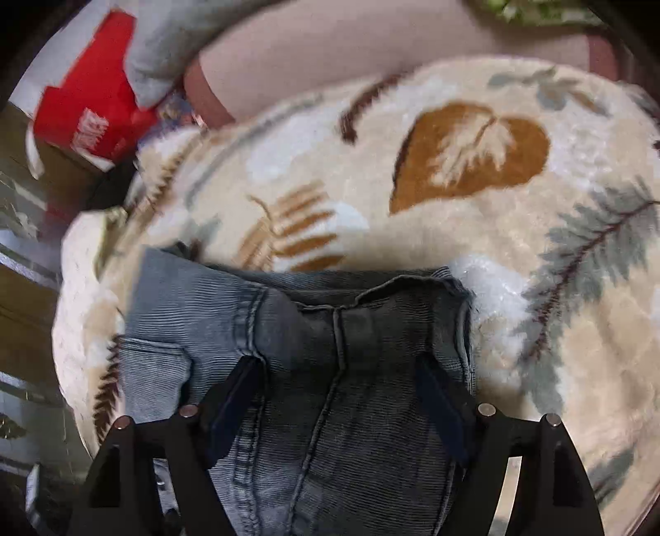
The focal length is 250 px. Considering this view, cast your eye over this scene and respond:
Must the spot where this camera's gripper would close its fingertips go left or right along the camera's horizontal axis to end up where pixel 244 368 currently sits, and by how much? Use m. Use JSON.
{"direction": "left", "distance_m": 0.037}

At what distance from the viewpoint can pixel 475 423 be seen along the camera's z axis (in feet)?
0.204

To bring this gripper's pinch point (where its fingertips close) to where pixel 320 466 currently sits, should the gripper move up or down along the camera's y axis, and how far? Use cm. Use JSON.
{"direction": "down", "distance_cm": 3.9}

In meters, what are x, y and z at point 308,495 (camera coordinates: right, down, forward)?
(-0.011, 0.090, 0.084)

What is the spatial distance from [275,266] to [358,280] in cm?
6.8

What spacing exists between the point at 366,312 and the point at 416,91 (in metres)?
0.240

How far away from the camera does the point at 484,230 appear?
0.124 m

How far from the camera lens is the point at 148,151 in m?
0.387

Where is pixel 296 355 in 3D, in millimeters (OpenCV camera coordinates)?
(-17, 30, 114)

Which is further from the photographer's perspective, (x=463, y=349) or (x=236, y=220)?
(x=236, y=220)

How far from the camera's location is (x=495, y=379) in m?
0.089

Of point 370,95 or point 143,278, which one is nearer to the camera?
point 143,278

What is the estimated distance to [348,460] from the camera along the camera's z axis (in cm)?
8.9

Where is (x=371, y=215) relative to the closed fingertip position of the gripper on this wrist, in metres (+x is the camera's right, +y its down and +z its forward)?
(0.024, -0.085, 0.031)

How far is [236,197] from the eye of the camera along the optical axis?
232mm

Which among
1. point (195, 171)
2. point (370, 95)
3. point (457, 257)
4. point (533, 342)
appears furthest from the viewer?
point (195, 171)

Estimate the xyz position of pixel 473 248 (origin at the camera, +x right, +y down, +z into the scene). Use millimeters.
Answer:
(77, -23, 124)

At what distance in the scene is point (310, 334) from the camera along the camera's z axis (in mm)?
117

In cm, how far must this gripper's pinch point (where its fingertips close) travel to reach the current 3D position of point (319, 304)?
3.0

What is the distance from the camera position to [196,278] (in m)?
0.136

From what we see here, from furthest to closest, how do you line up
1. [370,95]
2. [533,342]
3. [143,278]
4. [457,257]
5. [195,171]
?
[195,171] > [370,95] > [143,278] > [457,257] > [533,342]

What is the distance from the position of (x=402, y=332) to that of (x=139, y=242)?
400mm

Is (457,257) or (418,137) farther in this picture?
(418,137)

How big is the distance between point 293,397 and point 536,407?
111mm

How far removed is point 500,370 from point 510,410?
1.9cm

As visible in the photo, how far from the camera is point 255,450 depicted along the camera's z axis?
0.097m

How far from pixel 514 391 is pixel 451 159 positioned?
0.496 feet
